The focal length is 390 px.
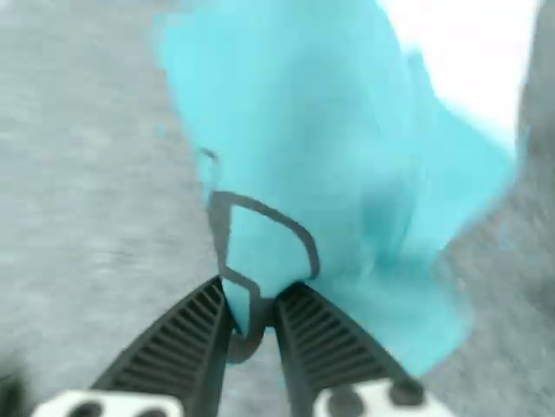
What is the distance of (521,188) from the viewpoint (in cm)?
24.9

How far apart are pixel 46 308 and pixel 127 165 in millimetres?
113

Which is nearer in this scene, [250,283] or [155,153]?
[250,283]

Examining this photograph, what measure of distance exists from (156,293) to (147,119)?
121 millimetres

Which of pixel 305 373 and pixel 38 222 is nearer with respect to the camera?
pixel 305 373

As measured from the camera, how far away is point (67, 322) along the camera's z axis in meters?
0.27

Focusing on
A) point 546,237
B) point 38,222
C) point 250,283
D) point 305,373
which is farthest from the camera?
point 38,222

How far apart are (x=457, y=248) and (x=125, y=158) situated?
0.23 m

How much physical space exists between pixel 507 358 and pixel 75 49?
0.36 m

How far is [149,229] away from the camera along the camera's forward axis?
10.61 inches

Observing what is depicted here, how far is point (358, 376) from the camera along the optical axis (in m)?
0.08

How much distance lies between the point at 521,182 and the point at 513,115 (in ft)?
0.14

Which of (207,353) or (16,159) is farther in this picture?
(16,159)

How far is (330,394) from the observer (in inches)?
3.01

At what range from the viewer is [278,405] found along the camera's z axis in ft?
0.81

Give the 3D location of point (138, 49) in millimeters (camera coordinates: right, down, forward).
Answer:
(-99, -115, 284)

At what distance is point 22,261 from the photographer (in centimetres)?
27.6

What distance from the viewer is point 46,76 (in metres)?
0.29

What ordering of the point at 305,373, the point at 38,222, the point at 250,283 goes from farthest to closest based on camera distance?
1. the point at 38,222
2. the point at 250,283
3. the point at 305,373

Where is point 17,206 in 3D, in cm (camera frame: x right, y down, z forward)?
(-18.4, -0.2, 28.1)

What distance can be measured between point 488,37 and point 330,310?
238 mm

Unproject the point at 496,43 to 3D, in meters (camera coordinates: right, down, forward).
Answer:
(0.143, -0.108, 0.255)

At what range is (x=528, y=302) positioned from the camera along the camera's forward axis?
0.24 meters
